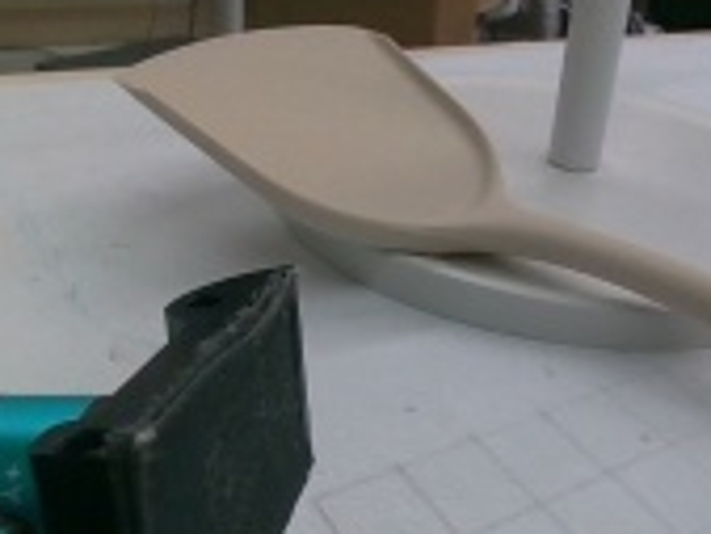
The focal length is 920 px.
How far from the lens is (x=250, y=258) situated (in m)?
0.274

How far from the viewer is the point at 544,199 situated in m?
0.294

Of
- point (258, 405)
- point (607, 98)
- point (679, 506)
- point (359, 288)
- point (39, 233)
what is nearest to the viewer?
point (258, 405)

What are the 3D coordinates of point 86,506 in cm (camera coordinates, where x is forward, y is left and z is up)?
(6.8, 1.8, -1.7)

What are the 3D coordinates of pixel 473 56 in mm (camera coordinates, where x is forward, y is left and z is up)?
(481, -63, 111)

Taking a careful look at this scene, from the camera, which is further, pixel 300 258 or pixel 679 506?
pixel 300 258

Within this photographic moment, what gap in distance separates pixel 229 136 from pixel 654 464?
14.1 centimetres

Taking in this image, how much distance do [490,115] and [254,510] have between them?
291 millimetres

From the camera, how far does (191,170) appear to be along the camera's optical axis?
328 millimetres

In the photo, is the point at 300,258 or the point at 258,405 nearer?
the point at 258,405

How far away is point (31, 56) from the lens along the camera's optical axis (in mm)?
2405

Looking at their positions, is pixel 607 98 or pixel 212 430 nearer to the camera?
pixel 212 430

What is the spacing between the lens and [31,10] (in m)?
2.410

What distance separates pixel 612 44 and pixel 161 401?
0.258 m

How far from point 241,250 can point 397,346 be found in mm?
66

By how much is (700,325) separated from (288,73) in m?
0.148

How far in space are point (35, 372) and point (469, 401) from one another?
0.319 ft

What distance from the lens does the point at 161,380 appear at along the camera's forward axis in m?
0.077

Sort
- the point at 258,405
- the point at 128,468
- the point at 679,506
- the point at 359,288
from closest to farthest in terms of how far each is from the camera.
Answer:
1. the point at 128,468
2. the point at 258,405
3. the point at 679,506
4. the point at 359,288

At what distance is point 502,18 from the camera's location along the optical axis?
266.6 cm

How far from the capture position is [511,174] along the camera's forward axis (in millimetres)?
311

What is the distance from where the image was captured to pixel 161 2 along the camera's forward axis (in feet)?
7.560

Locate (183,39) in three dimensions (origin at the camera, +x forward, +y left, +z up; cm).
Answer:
(232.9, 39.6, 54.4)
